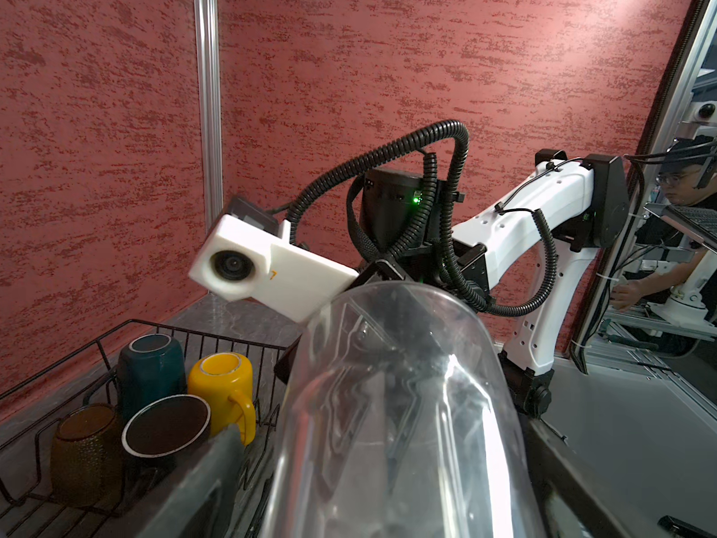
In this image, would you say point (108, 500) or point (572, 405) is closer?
point (108, 500)

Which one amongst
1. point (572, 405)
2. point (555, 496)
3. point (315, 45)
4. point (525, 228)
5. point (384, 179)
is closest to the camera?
point (555, 496)

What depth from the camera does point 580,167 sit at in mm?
346

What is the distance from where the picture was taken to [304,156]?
780 mm

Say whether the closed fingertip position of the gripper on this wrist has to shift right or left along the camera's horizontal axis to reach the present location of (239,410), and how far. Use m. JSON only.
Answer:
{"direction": "left", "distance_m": 0.164}

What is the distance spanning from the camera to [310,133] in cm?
76.1

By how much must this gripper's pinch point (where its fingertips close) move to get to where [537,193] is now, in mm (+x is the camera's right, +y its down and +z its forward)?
(197, -130, 234)

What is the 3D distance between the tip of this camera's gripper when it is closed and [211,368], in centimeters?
39.9

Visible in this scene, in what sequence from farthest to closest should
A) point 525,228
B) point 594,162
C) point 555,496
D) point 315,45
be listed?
point 315,45 > point 594,162 > point 525,228 > point 555,496

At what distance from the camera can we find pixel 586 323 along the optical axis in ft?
2.430

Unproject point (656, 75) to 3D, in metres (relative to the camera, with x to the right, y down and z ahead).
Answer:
(0.620, -0.376, 0.580)

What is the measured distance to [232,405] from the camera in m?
0.413

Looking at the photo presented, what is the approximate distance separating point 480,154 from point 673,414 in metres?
0.690

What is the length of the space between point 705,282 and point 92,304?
1731mm

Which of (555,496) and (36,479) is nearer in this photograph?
(555,496)

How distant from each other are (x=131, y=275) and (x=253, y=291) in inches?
24.94

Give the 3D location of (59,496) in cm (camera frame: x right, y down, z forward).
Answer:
(-33.0, 23.6, 36.2)

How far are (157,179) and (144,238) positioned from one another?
0.403ft

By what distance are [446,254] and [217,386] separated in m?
0.335

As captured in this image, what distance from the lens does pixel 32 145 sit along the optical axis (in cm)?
46.4

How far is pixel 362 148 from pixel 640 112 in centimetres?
61.3

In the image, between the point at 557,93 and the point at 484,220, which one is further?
the point at 557,93

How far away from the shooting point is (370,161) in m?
0.202

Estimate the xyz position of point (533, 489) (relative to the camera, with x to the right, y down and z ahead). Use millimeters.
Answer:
(41, 49, 68)

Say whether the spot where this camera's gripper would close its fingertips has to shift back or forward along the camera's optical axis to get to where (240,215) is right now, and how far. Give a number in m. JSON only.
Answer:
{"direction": "forward", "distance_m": 0.073}

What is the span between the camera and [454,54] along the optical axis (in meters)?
0.647

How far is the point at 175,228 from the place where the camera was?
0.756 meters
